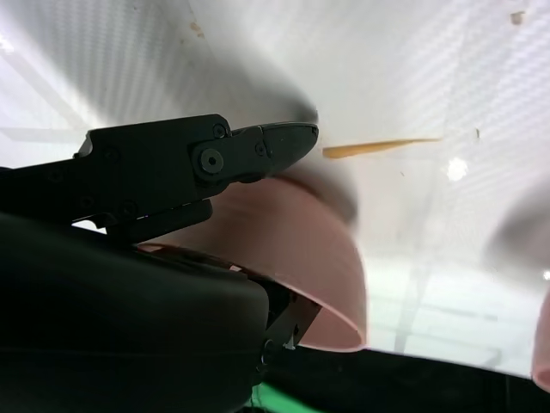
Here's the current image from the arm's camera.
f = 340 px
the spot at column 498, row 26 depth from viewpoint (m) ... 0.095
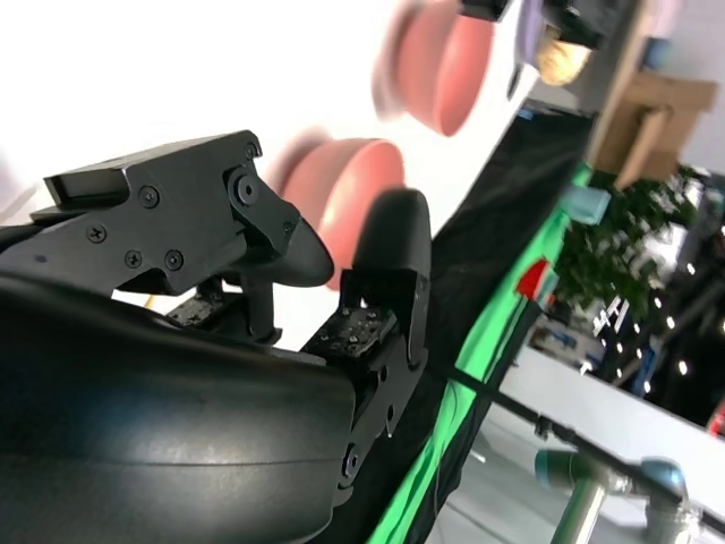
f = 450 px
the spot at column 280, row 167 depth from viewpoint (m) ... 0.323
